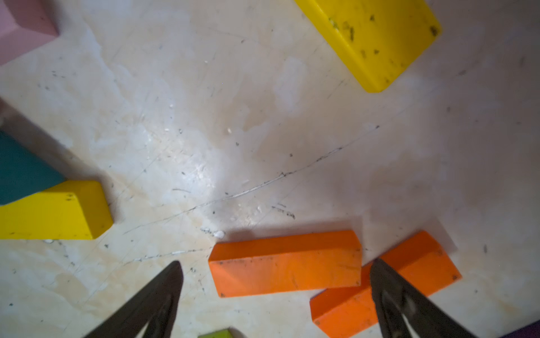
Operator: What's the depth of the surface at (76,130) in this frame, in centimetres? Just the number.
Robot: 10.4
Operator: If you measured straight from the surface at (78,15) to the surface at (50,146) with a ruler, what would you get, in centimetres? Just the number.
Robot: 6.8
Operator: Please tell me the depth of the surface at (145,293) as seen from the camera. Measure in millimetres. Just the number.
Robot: 75
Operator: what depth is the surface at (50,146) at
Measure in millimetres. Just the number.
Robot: 107
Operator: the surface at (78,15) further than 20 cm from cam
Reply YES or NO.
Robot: NO
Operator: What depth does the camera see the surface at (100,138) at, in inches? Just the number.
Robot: 4.1
